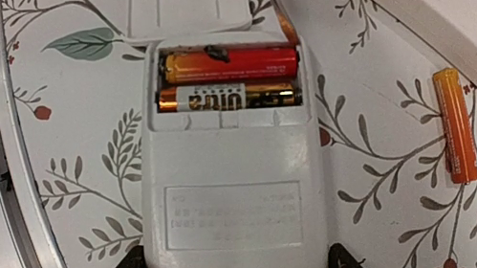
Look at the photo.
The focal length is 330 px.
Which way, left or right in the camera's view, would the orange battery @ (459, 135) move if kicked on the side turned away from the red-orange battery @ (217, 63)?
1. left
2. right
1.
From the camera's view, the orange battery @ (459, 135) is not on which side of the red-orange battery @ (217, 63): right or left?
1. right
2. left
2.
